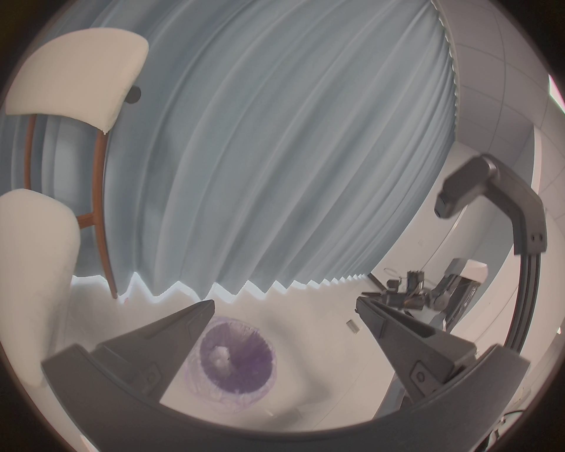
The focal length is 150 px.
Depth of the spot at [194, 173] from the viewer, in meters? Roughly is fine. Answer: I'd estimate 0.35 meters.
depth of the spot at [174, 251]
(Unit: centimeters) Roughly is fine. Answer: Close to 46 centimeters.
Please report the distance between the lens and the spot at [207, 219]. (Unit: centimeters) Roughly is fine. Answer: 45 centimeters.
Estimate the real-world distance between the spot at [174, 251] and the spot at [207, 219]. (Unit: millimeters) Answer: ~176 millimeters
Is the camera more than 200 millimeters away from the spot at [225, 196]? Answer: yep
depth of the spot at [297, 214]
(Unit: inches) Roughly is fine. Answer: Maybe 27 inches.
